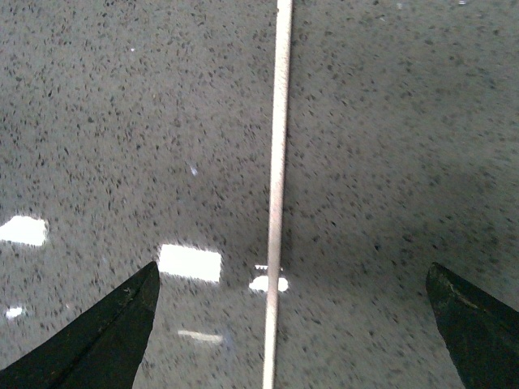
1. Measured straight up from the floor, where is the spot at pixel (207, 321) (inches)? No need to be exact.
0
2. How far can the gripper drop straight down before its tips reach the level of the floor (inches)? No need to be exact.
2
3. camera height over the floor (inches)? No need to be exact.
6
